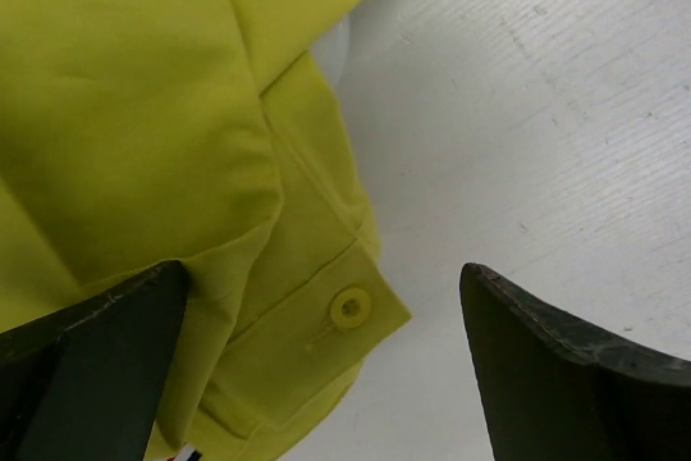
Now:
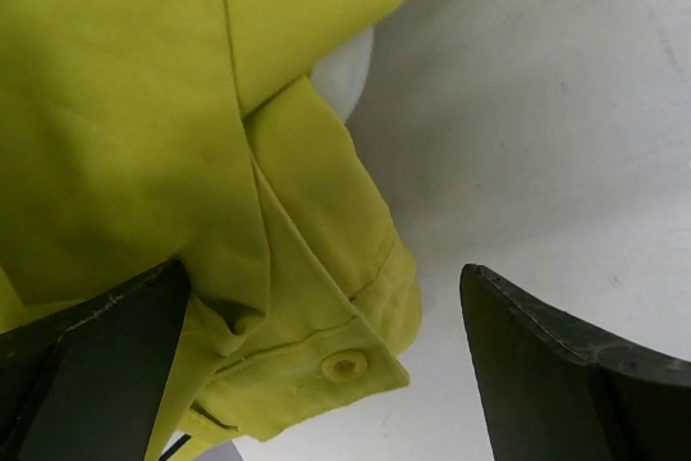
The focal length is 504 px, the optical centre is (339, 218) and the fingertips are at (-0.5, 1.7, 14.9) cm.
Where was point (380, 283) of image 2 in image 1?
[364, 231]
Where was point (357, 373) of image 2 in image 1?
[363, 316]
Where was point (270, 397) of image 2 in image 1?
[286, 365]
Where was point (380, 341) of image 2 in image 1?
[379, 273]
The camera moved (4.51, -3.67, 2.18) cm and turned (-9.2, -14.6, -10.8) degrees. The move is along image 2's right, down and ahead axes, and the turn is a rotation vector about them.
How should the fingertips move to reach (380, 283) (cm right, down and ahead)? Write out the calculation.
Same point in image 1: (364, 231)
Lens distortion: small
Corrected for the turn = (364, 231) rotated by (9.2, 14.6, 10.8) degrees = (502, 166)
Disparity in x = 502 − 380 = 122 px
Pixels from centre = 502 − 339 = 163 px
Depth = (focal length × move right − pixels from centre × move ahead) / disparity = (504 × 4.51 − 163 × 2.18) / 122 = (2273.04 − 355.34) / 122 = 1917.7 / 122 = 15.7 cm
Right of the camera = (x − centre x) × depth / focal length = (380 − 339) × 15.7 / 504 = 1.3 cm
Down from the camera = (y − centre y) × depth / focal length = (283 − 218) × 15.7 / 504 = 2.0 cm
Offset = (right, down, depth) − fingertips = (1.3, 2.0, 15.7) − (-0.5, 1.7, 14.9) = (1.8, 0.3, 0.8) cm
Would closing now pinch that exact spot? yes
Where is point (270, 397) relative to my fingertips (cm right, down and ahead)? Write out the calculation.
Same point in image 1: (286, 365)
Lens distortion: small
Corrected for the turn = (286, 365) rotated by (9.2, 14.6, 10.8) degrees = (396, 280)
Disparity in x = 396 − 270 = 126 px
Pixels from centre = 396 − 339 = 57 px
Depth = (focal length × move right − pixels from centre × move ahead) / disparity = (504 × 4.51 − 57 × 2.18) / 126 = (2273.04 − 124.26) / 126 = 2148.78 / 126 = 17.1 cm
Right of the camera = (x − centre x) × depth / focal length = (270 − 339) × 17.1 / 504 = -2.3 cm
Down from the camera = (y − centre y) × depth / focal length = (397 − 218) × 17.1 / 504 = 6.1 cm
Offset = (right, down, depth) − fingertips = (-2.3, 6.1, 17.1) − (-0.5, 1.7, 14.9) = (-1.8, 4.4, 2.2) cm
Would closing now pinch that exact spot? no
